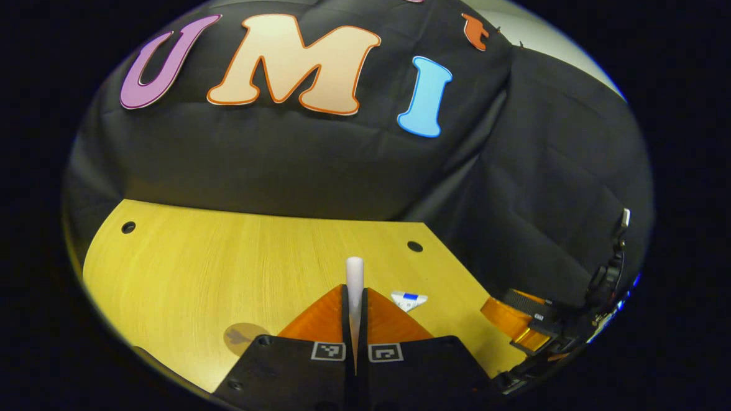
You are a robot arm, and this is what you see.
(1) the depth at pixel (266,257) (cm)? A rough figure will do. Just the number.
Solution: 40
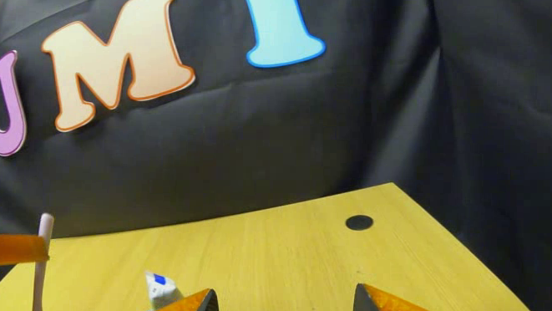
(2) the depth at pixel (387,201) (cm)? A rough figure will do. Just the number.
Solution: 55
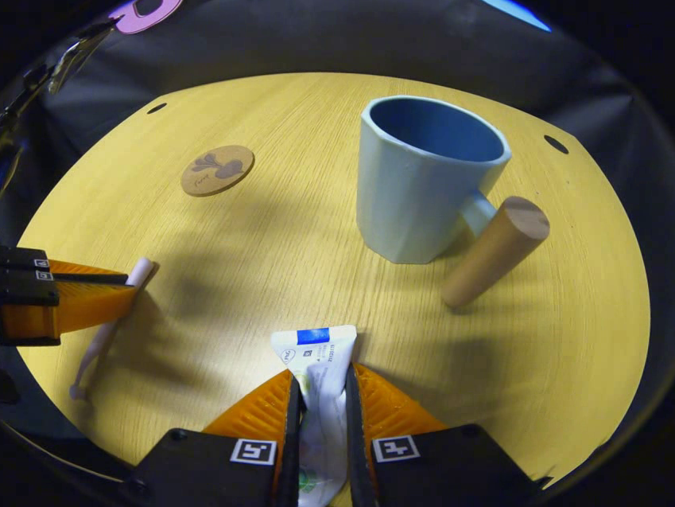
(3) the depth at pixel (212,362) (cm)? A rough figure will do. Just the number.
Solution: 14
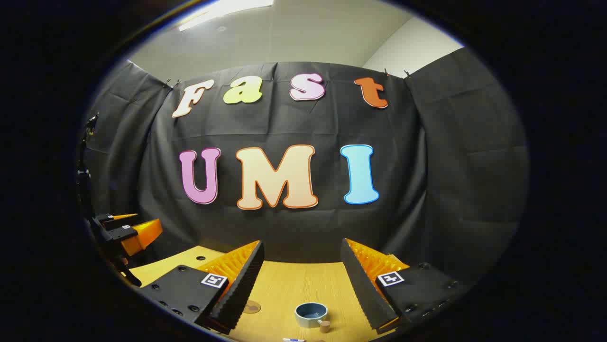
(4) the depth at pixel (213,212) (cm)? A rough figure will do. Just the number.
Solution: 64
